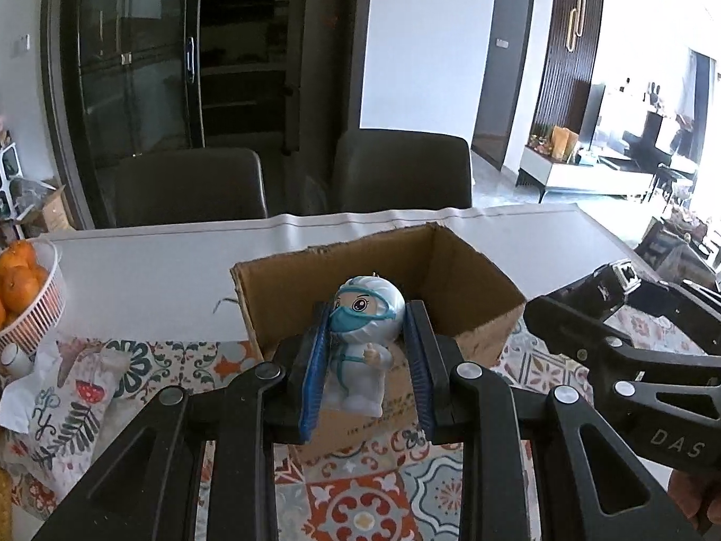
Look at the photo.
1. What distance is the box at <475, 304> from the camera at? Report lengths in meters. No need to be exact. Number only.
0.34
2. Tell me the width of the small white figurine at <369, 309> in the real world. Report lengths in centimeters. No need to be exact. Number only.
2
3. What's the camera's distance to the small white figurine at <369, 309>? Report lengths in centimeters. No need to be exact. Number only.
11
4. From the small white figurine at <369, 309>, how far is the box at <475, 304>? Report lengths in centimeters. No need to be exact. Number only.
26
